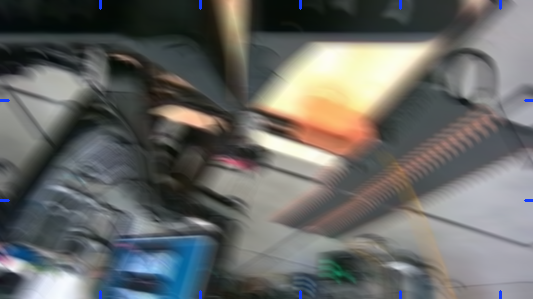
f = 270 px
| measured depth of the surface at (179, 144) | 107 cm. |
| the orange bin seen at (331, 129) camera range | 79 cm. |
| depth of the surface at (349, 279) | 432 cm. |
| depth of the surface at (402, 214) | 298 cm. |
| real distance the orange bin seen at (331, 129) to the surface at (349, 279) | 432 cm. |
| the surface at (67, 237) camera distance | 325 cm. |
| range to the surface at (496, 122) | 170 cm. |
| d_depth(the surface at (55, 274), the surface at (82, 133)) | 353 cm. |
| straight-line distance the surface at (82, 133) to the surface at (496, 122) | 219 cm. |
